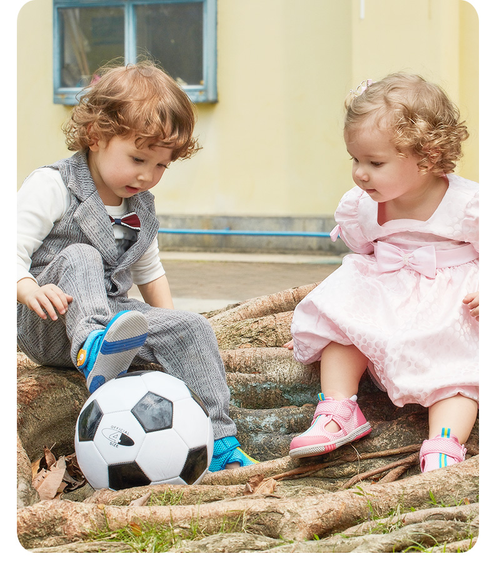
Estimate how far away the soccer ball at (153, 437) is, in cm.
205.2
